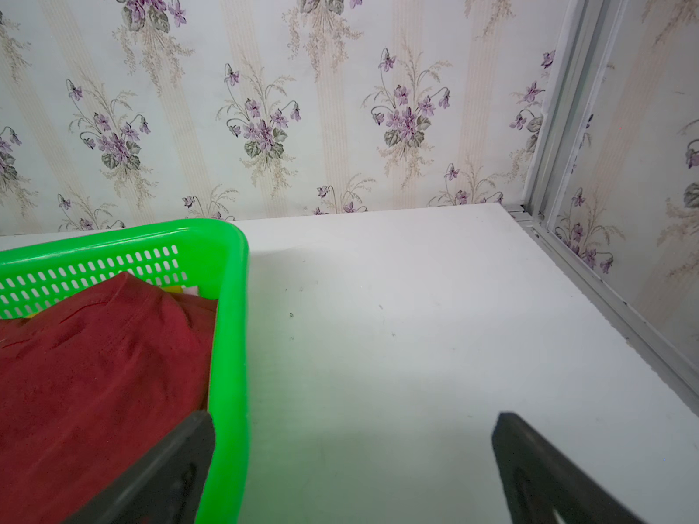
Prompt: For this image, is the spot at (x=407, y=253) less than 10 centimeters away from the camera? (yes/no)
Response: no

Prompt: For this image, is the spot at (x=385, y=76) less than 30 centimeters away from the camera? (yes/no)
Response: no

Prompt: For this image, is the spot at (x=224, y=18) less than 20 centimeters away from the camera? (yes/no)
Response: no

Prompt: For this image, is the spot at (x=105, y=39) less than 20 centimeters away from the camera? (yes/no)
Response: no

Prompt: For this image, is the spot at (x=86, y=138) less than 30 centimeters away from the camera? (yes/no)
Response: no

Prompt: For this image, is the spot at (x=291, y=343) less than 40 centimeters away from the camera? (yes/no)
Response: yes

